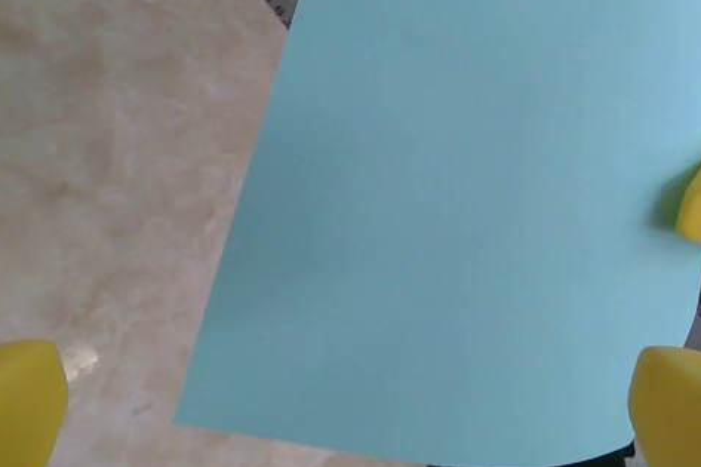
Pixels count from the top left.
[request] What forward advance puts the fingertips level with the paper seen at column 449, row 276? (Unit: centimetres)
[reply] 4.5 cm
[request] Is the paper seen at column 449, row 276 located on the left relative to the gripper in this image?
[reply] no
